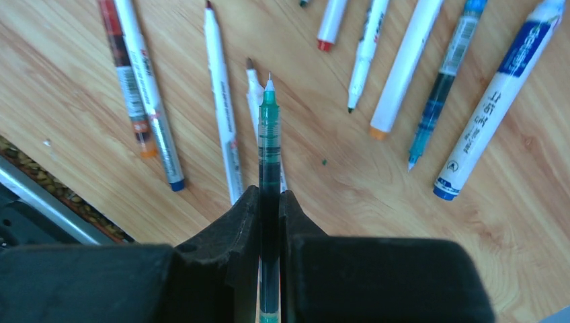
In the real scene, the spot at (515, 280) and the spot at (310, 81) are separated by 22.1 centimetres, point to point.
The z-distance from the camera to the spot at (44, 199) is 22.0 centimetres.
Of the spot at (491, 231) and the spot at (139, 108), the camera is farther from the spot at (491, 231).
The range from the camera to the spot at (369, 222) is 20.9 centimetres.
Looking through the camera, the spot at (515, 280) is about 22.2 centimetres away.
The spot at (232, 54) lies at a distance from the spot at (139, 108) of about 6.7 centimetres.
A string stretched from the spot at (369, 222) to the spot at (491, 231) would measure 8.9 centimetres.
